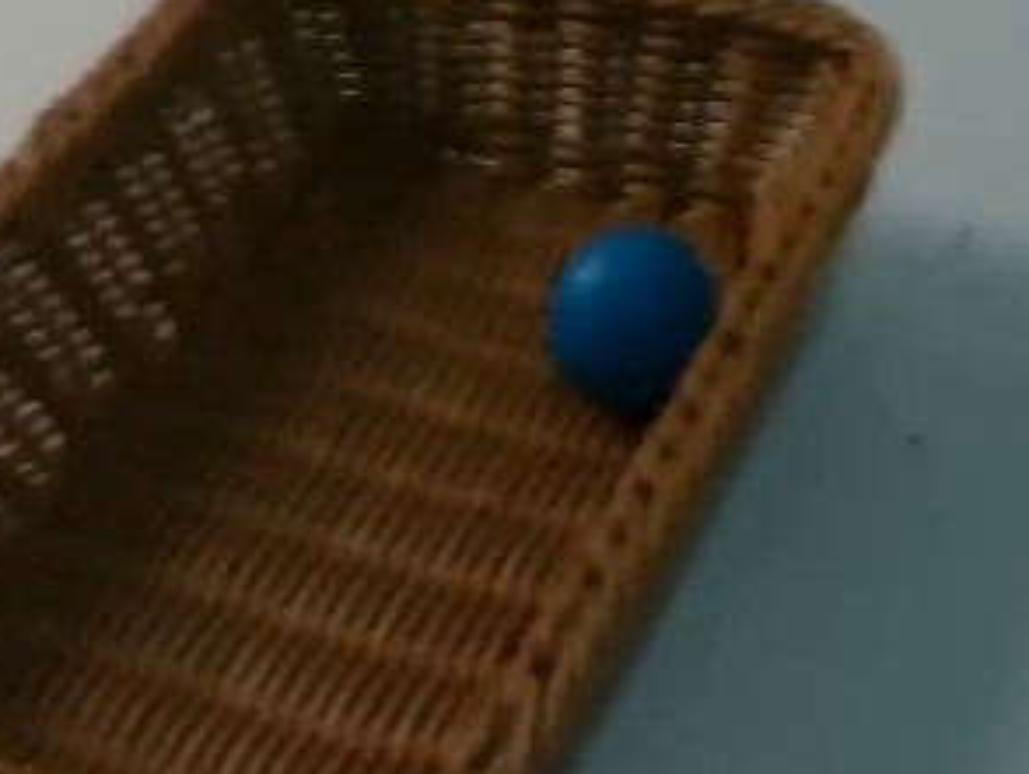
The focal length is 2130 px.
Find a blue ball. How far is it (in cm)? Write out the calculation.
Location: (631, 295)
Opposite edges: (579, 388), (675, 238)
Size in the image = √((675 − 579)² + (388 − 238)²) = 178 px
Real size ≈ 4.5 cm
Distance from the camera = focal length × real size ÷ size in the image = 2130 × 4.5 ÷ 178 = 53.8 cm
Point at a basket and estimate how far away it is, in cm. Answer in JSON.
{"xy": [190, 558], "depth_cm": 51.8}
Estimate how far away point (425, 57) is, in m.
0.607
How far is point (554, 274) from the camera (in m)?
0.582
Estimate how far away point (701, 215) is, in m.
0.592
